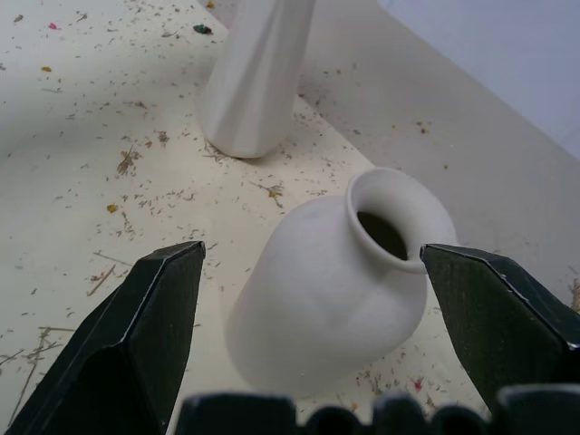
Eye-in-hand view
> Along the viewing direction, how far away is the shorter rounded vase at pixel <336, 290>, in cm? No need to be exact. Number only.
13
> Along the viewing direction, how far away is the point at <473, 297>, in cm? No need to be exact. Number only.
8
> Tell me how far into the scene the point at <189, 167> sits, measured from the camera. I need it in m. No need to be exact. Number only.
0.28
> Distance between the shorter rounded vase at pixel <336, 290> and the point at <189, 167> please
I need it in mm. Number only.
193
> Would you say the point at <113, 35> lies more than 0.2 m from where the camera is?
yes
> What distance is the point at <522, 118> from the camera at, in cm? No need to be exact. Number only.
58
